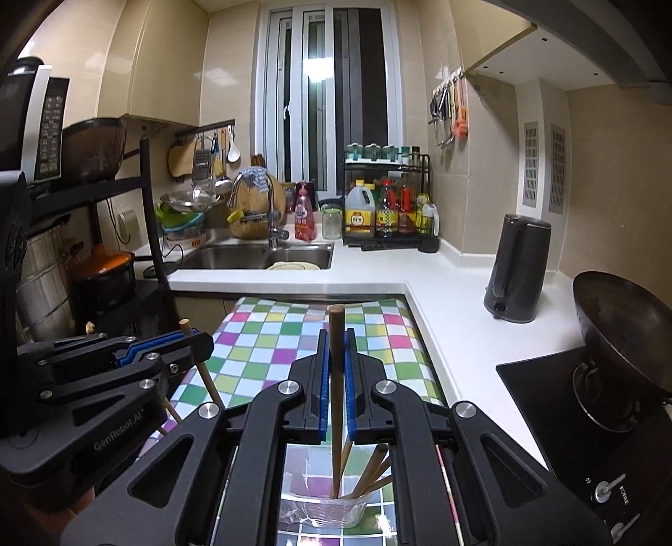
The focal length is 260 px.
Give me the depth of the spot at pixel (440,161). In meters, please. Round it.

Roughly 0.95 m.

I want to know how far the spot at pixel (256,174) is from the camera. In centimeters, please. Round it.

99 cm, roughly.

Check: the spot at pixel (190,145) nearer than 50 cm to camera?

No.

